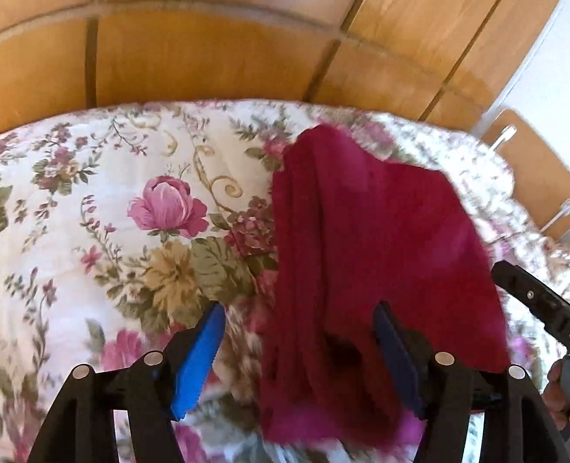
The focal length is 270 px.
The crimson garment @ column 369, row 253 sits 16.6cm from the camera.
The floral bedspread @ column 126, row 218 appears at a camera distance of 19.0cm.
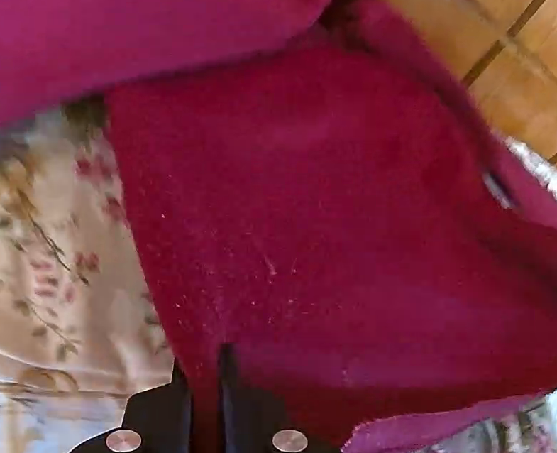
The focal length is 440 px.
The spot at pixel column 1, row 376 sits 12.0cm from the camera.
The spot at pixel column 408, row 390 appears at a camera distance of 17.6cm.
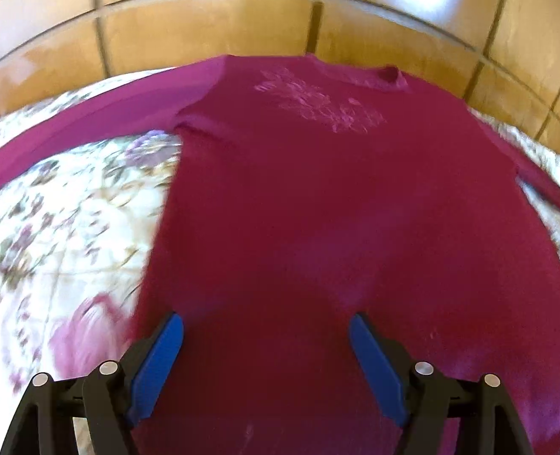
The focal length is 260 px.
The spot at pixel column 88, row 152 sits 19.5cm from the camera.
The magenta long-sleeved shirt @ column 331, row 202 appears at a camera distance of 16.1cm.
